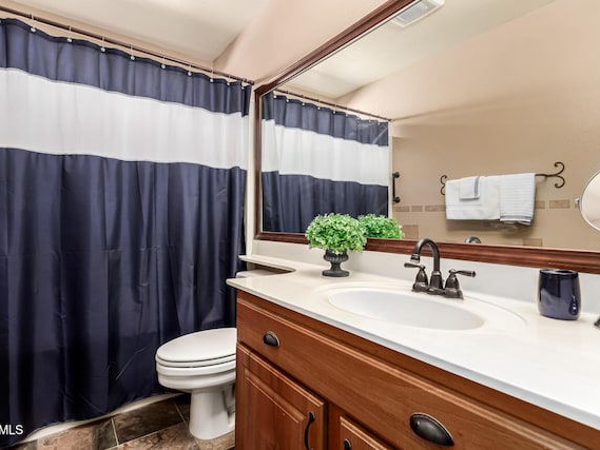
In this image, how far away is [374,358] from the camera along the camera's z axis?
2.24 ft

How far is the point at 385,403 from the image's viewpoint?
2.12 ft

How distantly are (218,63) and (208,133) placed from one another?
0.99 metres

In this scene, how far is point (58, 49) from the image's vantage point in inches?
57.5

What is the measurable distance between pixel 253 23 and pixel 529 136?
6.13ft

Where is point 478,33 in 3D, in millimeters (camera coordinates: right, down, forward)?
(598, -647, 1060)

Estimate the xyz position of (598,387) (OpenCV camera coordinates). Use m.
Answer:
(0.43, 0.23, 0.46)

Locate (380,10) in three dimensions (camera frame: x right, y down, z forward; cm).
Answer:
(33, -90, 130)

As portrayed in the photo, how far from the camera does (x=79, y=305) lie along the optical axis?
151 centimetres

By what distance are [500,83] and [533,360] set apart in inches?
33.8

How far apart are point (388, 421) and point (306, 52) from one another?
5.74 feet

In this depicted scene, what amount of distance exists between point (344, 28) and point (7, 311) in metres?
2.06

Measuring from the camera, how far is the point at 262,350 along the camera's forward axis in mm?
1018

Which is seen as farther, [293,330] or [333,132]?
[333,132]

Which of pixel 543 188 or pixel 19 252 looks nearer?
pixel 543 188

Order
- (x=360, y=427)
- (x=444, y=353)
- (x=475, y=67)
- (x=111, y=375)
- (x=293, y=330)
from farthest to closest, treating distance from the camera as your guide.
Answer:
(x=111, y=375)
(x=475, y=67)
(x=293, y=330)
(x=360, y=427)
(x=444, y=353)

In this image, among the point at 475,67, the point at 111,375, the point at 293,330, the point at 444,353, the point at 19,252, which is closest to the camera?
the point at 444,353

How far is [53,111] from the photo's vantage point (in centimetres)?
144

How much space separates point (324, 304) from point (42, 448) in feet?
5.24

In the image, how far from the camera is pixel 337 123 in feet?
5.47

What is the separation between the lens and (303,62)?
1.70 m

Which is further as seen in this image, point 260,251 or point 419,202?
point 260,251

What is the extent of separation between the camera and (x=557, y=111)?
2.95 ft
